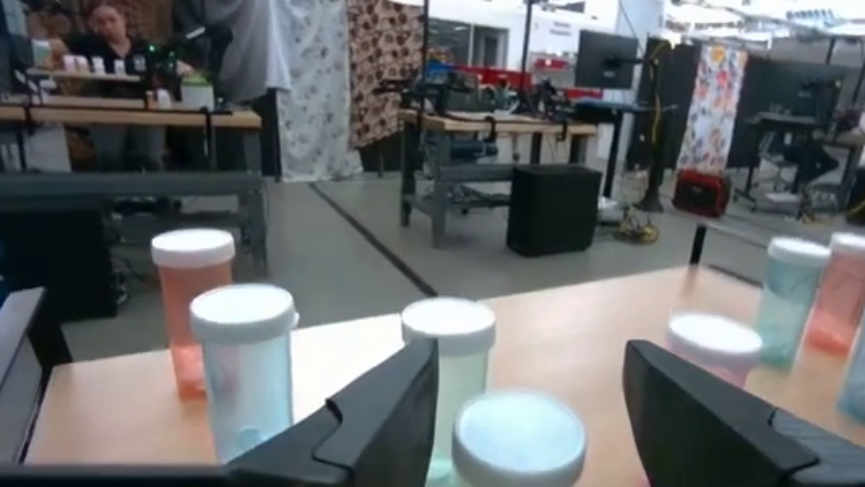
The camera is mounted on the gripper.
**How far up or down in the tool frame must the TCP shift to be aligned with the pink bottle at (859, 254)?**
0.9 in down.

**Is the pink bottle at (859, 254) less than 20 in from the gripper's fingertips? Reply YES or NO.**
YES.

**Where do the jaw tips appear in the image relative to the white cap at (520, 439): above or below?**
Above.

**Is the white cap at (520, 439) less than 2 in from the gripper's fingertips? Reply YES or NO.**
YES.

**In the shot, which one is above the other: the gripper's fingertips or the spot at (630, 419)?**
The gripper's fingertips.

